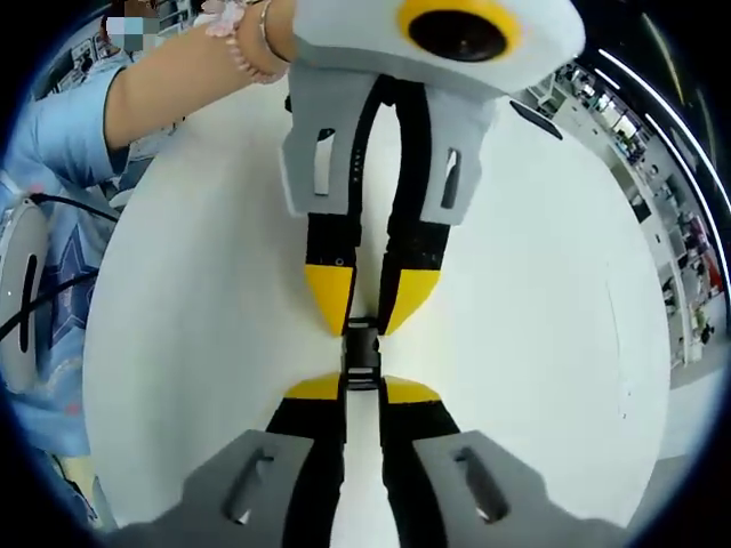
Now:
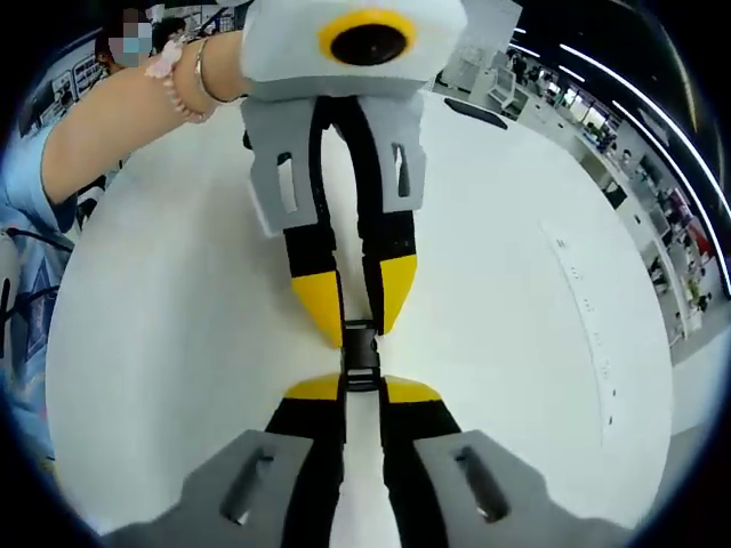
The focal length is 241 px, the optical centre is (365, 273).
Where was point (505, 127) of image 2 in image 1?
[559, 137]
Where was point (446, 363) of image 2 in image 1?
[540, 356]
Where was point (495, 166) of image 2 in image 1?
[559, 179]
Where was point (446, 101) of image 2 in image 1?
[511, 103]
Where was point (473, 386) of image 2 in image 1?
[553, 375]
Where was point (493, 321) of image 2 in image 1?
[566, 324]
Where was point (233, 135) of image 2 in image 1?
hidden
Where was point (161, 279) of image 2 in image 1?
[271, 263]
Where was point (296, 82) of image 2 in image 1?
moved
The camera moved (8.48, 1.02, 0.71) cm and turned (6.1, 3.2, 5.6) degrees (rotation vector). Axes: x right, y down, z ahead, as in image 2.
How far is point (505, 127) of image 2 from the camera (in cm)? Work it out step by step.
Match in image 1: (559, 137)
Lens distortion: too large to triangulate
Estimated depth ≈ 41.7 cm
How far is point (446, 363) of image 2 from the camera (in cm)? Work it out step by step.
Match in image 1: (540, 356)
Lens distortion: too large to triangulate
Estimated depth ≈ 13.6 cm
